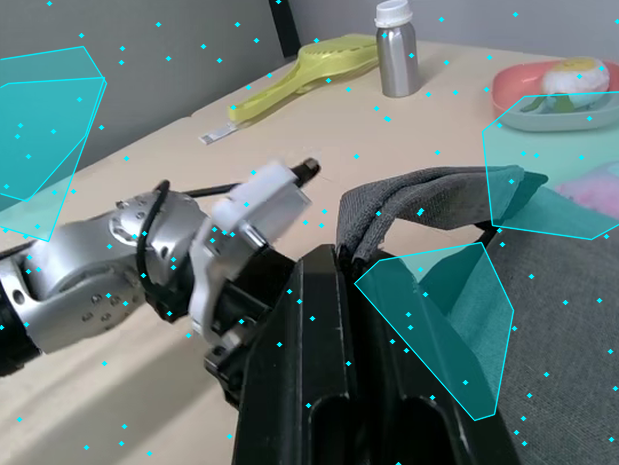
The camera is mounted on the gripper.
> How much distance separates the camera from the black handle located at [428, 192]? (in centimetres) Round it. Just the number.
10
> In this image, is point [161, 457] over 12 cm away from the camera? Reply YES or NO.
YES.
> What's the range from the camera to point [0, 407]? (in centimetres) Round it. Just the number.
34
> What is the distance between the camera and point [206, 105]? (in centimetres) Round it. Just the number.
77
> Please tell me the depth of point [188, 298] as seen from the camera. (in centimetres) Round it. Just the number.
24
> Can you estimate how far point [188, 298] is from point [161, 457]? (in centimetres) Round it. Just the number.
11
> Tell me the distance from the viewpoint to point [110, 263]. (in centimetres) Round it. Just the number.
24
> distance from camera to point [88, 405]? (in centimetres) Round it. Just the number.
32
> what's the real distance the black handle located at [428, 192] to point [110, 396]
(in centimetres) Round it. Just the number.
30
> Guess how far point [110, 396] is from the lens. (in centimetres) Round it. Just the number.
32
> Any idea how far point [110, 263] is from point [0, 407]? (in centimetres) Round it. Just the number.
19
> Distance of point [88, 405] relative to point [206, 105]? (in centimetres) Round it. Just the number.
57
